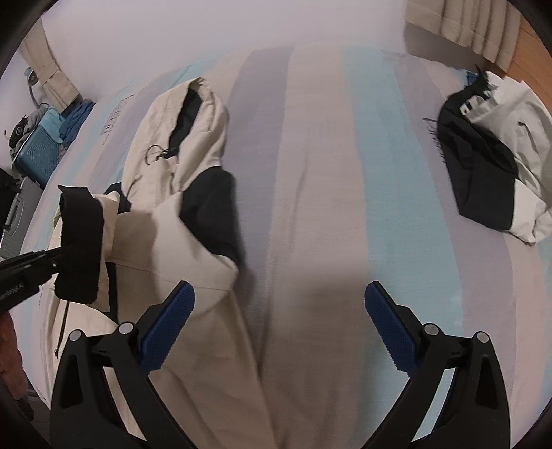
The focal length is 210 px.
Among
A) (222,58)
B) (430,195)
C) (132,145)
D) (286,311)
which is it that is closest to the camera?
(286,311)

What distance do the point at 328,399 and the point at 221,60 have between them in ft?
2.979

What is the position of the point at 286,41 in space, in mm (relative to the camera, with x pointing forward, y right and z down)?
(561, 14, -662)

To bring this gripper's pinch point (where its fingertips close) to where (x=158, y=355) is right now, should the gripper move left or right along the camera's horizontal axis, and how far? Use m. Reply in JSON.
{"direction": "left", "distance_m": 0.051}

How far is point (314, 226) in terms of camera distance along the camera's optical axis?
29.2 cm

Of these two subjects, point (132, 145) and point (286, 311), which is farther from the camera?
point (132, 145)

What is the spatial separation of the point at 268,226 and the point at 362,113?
0.320 metres

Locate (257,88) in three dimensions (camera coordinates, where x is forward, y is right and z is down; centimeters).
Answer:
(46.3, -6.5, -34.8)

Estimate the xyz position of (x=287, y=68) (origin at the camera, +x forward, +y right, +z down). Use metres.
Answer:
(0.486, 0.013, -0.438)

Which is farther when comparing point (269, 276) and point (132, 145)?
point (132, 145)

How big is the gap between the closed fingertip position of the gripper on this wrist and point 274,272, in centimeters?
13.9

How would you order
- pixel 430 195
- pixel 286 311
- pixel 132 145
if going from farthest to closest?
pixel 132 145 > pixel 430 195 > pixel 286 311

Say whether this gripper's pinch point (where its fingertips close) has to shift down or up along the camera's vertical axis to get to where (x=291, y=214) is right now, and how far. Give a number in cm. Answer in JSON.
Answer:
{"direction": "up", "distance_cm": 5.1}

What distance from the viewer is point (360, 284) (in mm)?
244

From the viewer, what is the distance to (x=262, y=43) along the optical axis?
566 millimetres

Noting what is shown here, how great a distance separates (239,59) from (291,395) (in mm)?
842

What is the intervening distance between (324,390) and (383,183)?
311mm

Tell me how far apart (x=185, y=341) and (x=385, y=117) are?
0.534 meters

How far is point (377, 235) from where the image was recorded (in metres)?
0.273

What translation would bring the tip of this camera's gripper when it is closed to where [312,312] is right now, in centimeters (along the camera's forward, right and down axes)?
(10.7, 3.3, 6.7)

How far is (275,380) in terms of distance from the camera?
199 mm

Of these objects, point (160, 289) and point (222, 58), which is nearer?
point (160, 289)

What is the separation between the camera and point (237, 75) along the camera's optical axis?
50.6 centimetres

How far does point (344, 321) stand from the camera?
0.226m

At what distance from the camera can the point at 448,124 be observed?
31.9cm

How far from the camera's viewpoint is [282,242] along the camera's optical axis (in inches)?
11.18

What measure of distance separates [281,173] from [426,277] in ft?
0.893
